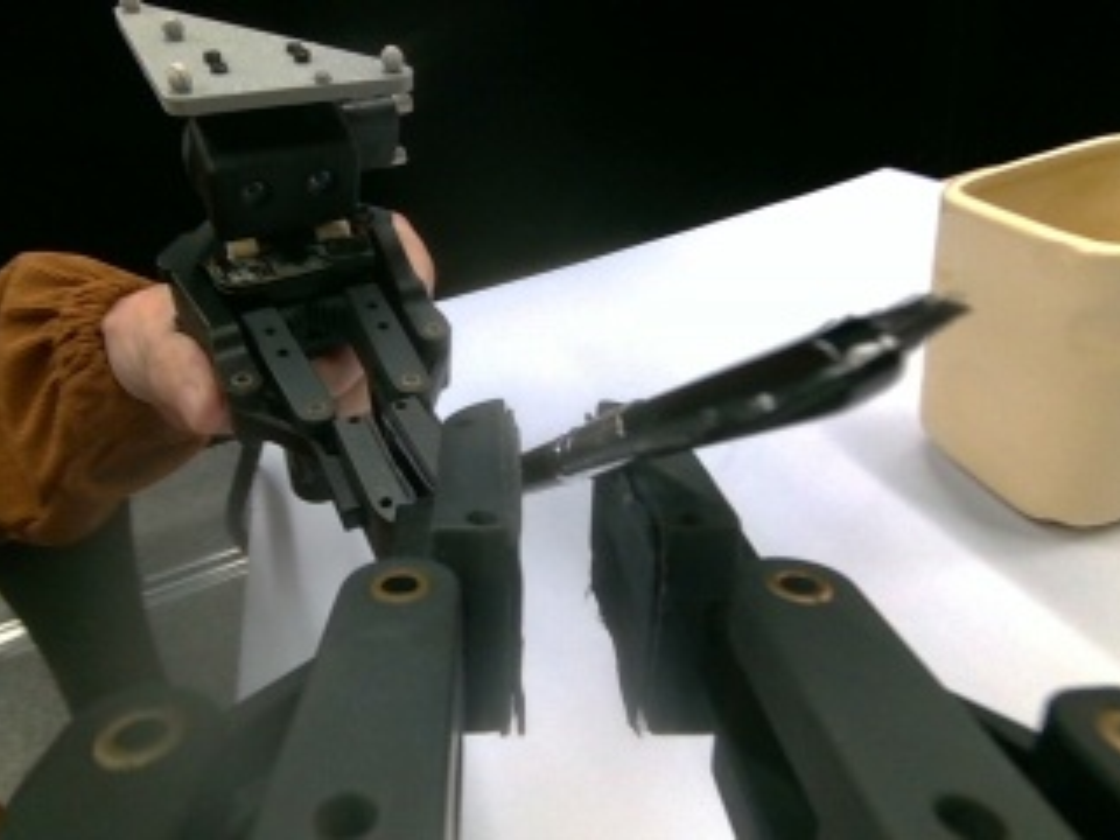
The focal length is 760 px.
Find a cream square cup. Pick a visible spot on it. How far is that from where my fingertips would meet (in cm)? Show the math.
Where the fingertips would meet: pixel (545, 462), depth ≈ 11.2 cm
Cream square cup: pixel (1076, 376), depth ≈ 23.3 cm
Forward = object depth − fingertip depth = 23.3 − 11.2 = 12.1 cm
Right of the fingertips ≈ 17.3 cm
Down from the fingertips ≈ -1.9 cm
Straight-line distance = √(forward² + right² + down²) = √(12.1² + 17.3² + (-1.9)²) = 21.2 cm
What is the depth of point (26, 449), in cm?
30.0
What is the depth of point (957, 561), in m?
0.269
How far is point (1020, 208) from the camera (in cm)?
27.8
